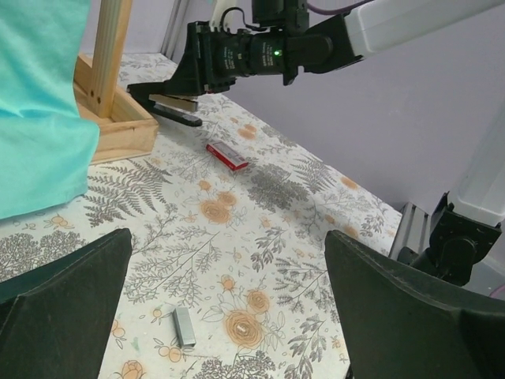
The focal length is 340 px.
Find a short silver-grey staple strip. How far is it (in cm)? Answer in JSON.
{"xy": [184, 327], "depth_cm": 31.0}
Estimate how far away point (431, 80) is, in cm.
66.4
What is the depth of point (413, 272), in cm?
9.7
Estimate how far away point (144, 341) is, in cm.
29.2
